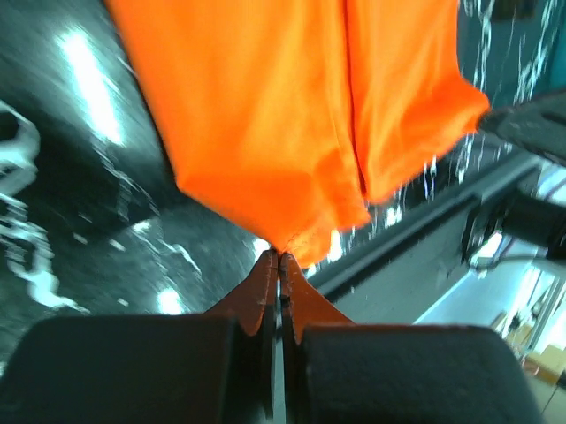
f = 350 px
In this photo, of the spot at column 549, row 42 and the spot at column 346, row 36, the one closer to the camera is the spot at column 346, row 36.
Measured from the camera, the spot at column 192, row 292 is 18 cm away.
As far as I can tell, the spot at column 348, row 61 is 19 cm from the camera.
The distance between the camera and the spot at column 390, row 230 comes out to 31 cm.
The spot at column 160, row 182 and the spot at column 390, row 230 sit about 22 cm from each other.
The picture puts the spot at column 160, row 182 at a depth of 15 cm.
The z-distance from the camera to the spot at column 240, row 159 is 16 cm.
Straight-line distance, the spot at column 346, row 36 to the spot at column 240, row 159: 9 cm.
